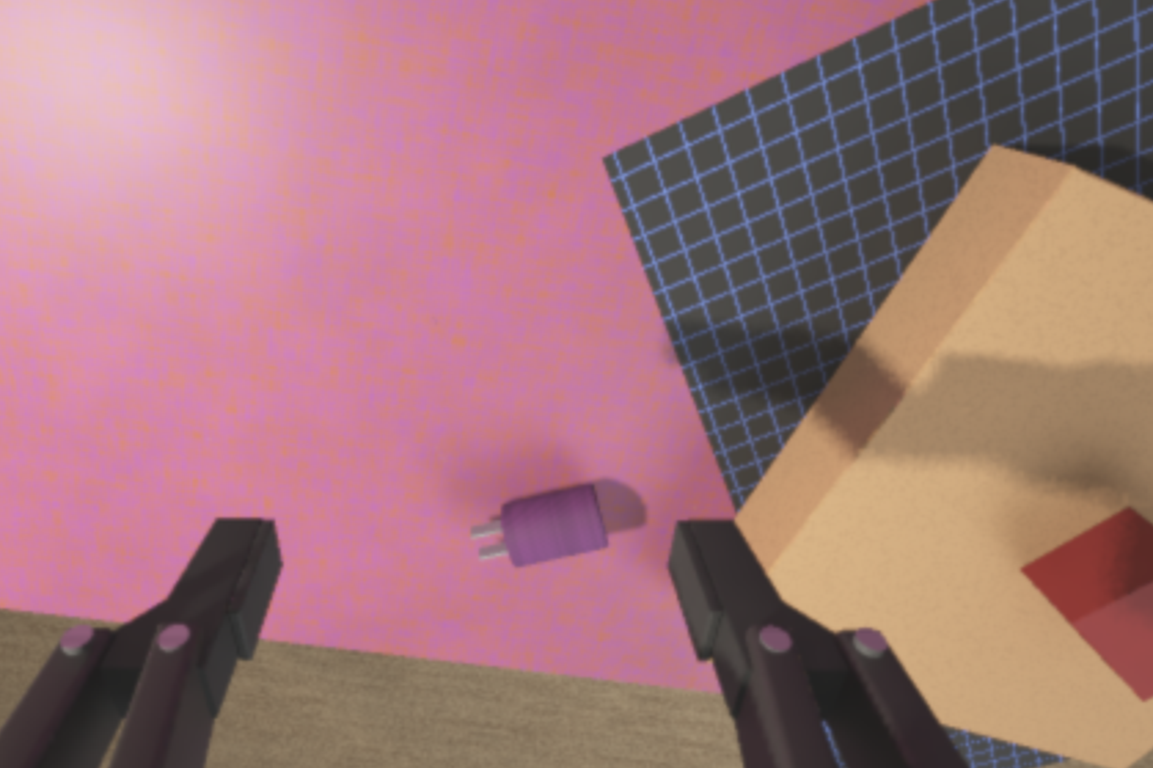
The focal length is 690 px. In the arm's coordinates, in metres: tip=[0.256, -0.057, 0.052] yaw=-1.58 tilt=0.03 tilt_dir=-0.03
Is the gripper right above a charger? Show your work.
Charger: pixel (546, 527)
Going straight down, the gripper lands at: (476, 291)
Error right in the picture ≈ 0.030 m
Error up in the picture ≈ -0.094 m
Picture right, in the arm's axes = (cos(yaw), sin(yaw)) = (cos(-1.58), sin(-1.58)) = (-0.009, -1.000)
Picture up, in the arm's axes = (-sin(yaw), cos(yaw)) = (1.000, -0.009)
Move = error right · picture right + error up · picture up = 0.030 · (-0.009, -1.000) + (-0.094) · (1.000, -0.009) = (-0.094, -0.029) m
New position = tip + move = (0.256, -0.057) + (-0.094, -0.029) = (0.162, -0.086) m
Distance to move = √((-0.094)² + (-0.029)²) = 0.098 m
Lined up (within 0.02 m)? 0.098 ≥ 0.02, so no
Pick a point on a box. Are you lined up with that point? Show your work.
Box: pixel (1022, 447)
Going straight down, the gripper lands at: (476, 291)
Error right in the picture ≈ 0.198 m
Error up in the picture ≈ -0.044 m
Picture right, in the arm's axes = (cos(yaw), sin(yaw)) = (cos(-1.58), sin(-1.58)) = (-0.009, -1.000)
Picture up, in the arm's axes = (-sin(yaw), cos(yaw)) = (1.000, -0.009)
Move = error right · picture right + error up · picture up = 0.198 · (-0.009, -1.000) + (-0.044) · (1.000, -0.009) = (-0.046, -0.198) m
New position = tip + move = (0.256, -0.057) + (-0.046, -0.198) = (0.210, -0.255) m
Distance to move = √((-0.046)² + (-0.198)²) = 0.203 m
Lined up (within 0.02 m)? 0.203 ≥ 0.02, so no
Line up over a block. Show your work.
Block: pixel (1140, 604)
Going straight down, the gripper lands at: (476, 291)
Error right in the picture ≈ 0.240 m
Error up in the picture ≈ -0.093 m
Picture right, in the arm's axes = (cos(yaw), sin(yaw)) = (cos(-1.58), sin(-1.58)) = (-0.009, -1.000)
Picture up, in the arm's axes = (-sin(yaw), cos(yaw)) = (1.000, -0.009)
Move = error right · picture right + error up · picture up = 0.240 · (-0.009, -1.000) + (-0.093) · (1.000, -0.009) = (-0.095, -0.239) m
New position = tip + move = (0.256, -0.057) + (-0.095, -0.239) = (0.161, -0.296) m
Distance to move = √((-0.095)² + (-0.239)²) = 0.257 m
Lined up before the move (within 0.02 m)? 0.257 ≥ 0.02, so no
